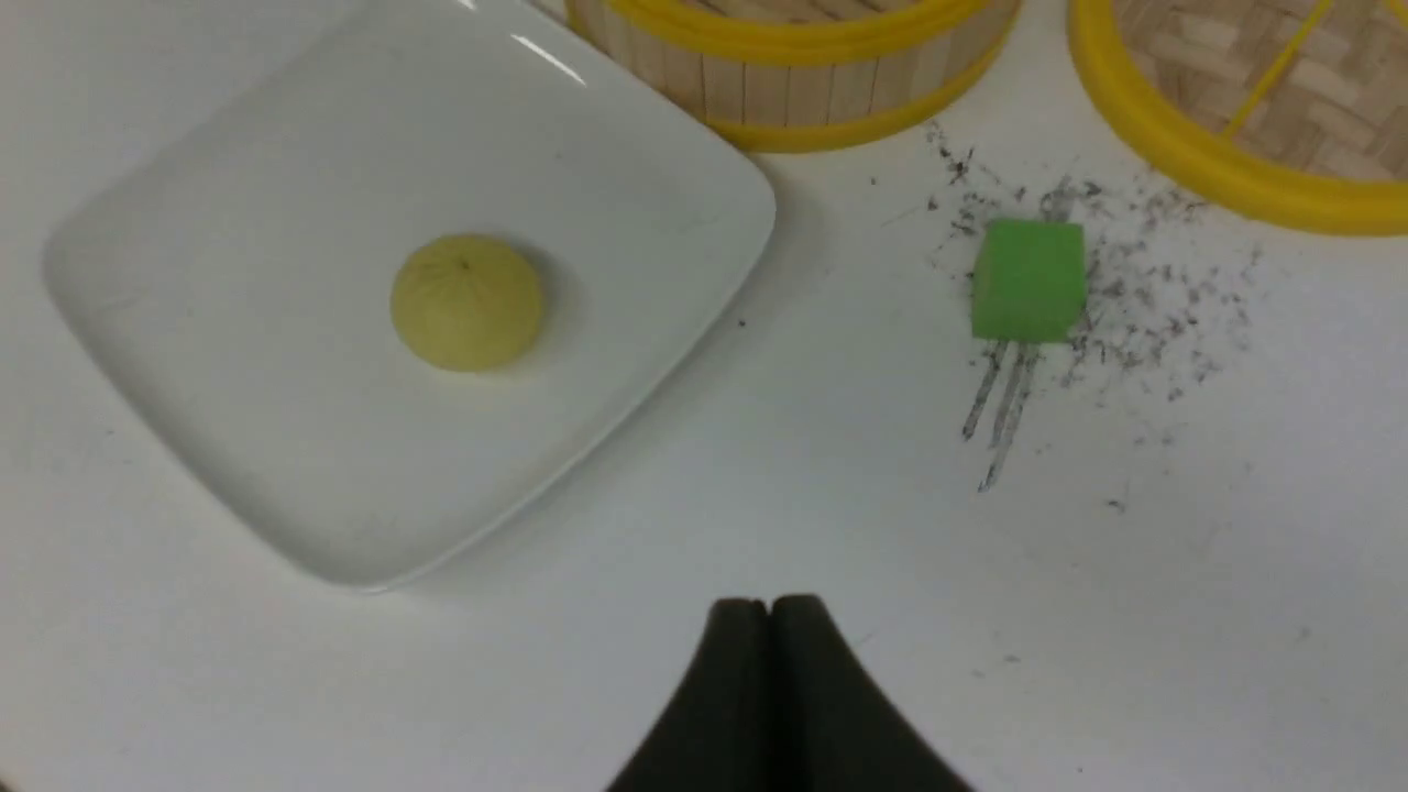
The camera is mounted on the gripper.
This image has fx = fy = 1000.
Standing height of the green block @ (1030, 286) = 1.4in.
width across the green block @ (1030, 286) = 1.6in.
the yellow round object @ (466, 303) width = 2.2in.
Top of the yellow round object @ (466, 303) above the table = 1.7in.
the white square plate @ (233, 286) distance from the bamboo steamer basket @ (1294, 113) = 17.5in.
